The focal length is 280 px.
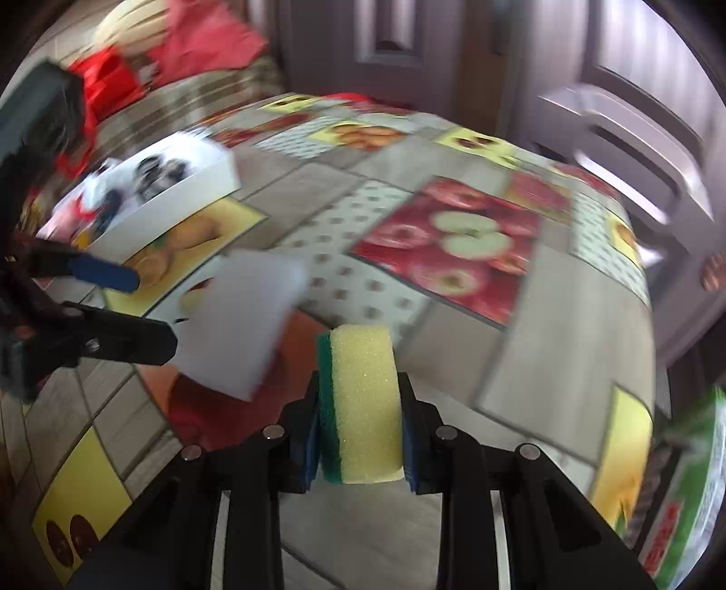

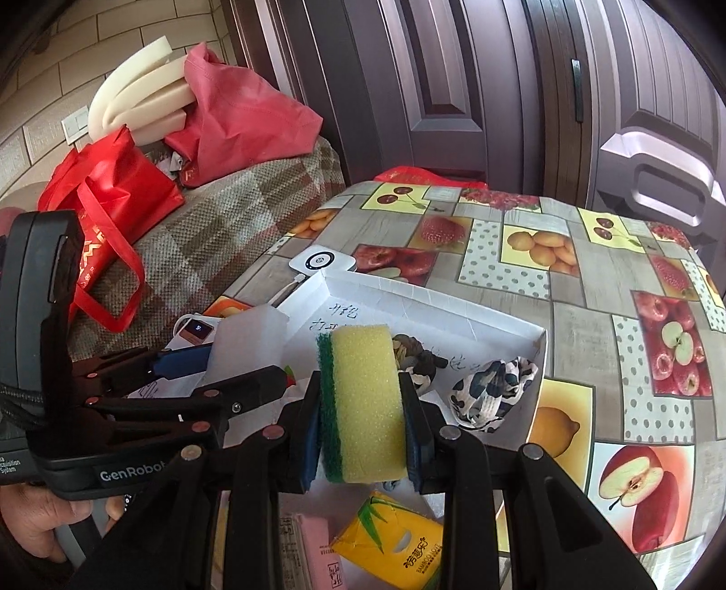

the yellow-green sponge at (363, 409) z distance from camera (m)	0.082
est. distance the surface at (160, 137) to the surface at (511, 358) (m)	0.730
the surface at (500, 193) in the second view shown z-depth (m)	0.460
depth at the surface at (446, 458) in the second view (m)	0.066
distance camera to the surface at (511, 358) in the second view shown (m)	0.227
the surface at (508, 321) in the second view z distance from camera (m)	0.218
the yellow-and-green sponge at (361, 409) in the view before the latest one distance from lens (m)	0.082
